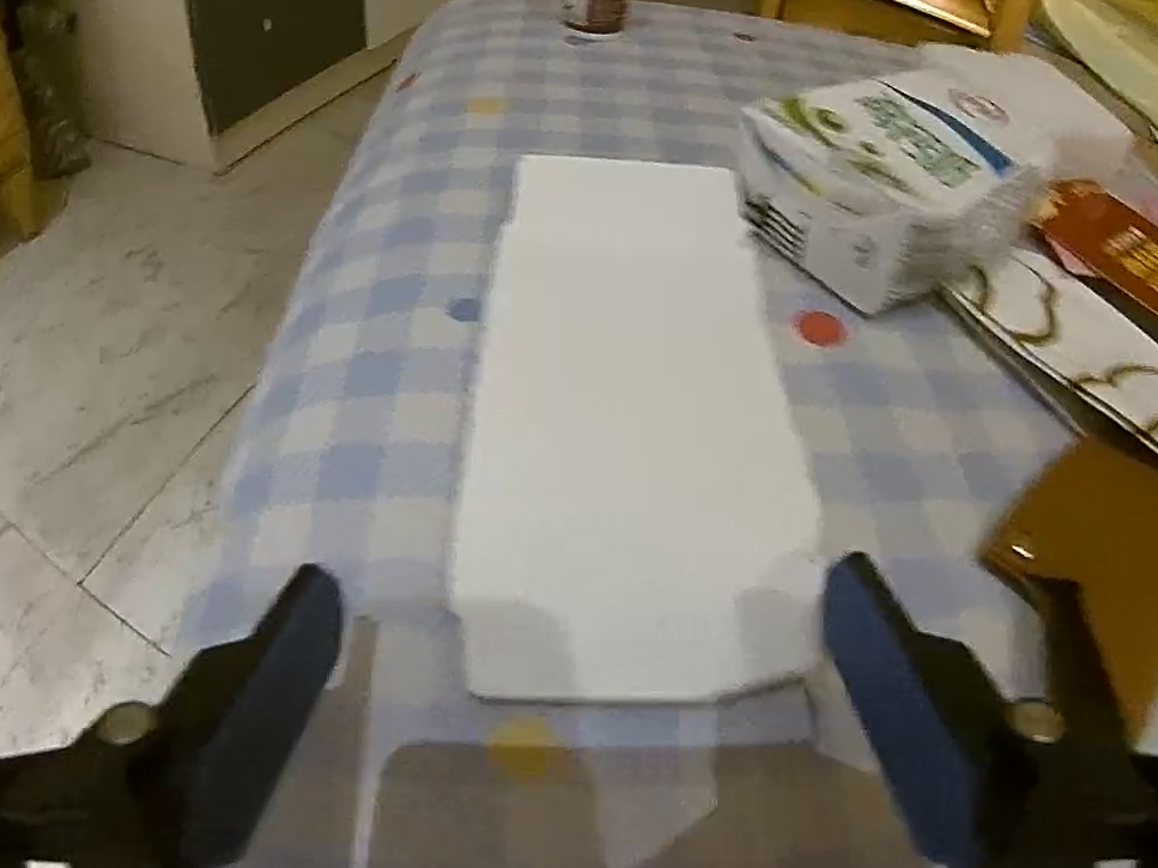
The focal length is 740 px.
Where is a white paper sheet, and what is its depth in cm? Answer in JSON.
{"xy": [632, 418], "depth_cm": 17.1}
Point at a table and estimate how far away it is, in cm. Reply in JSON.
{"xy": [369, 298], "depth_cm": 19.8}
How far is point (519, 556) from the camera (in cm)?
14.4
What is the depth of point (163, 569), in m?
0.570
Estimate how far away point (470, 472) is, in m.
0.157
